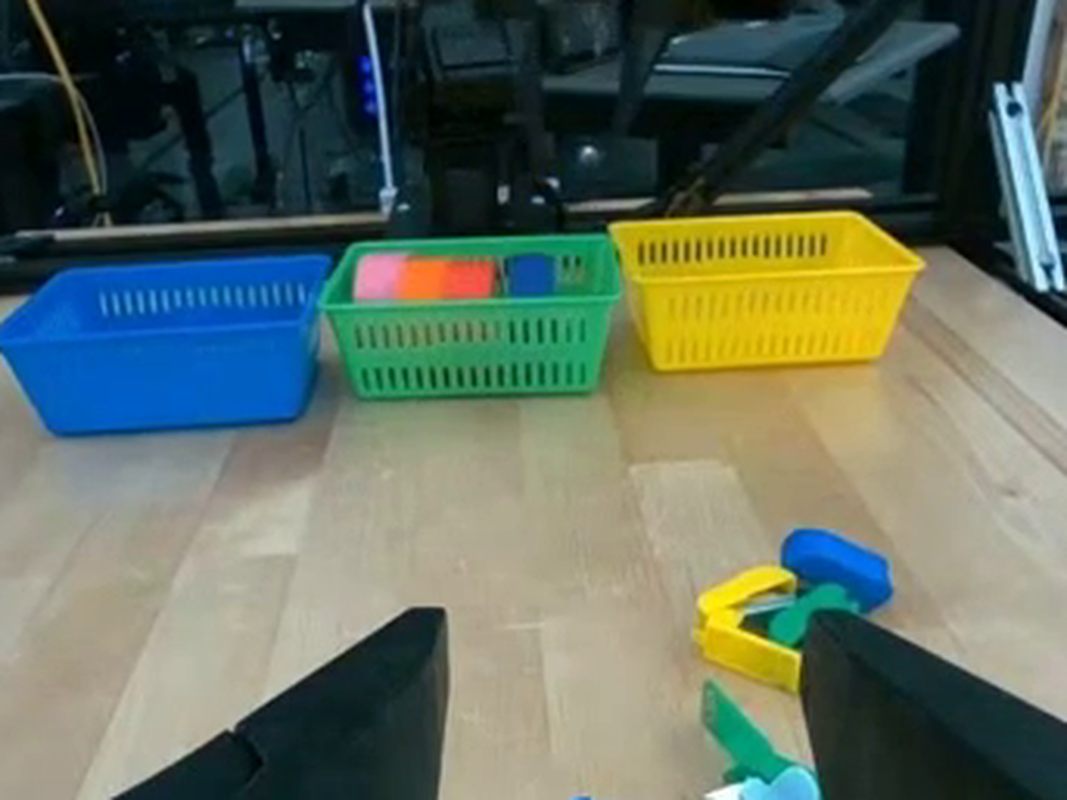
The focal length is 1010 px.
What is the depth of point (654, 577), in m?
0.381
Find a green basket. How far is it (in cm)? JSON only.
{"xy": [433, 347], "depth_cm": 50.7}
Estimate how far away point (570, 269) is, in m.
0.574
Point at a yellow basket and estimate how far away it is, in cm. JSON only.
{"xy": [773, 291], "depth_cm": 51.7}
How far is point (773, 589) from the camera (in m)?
0.343
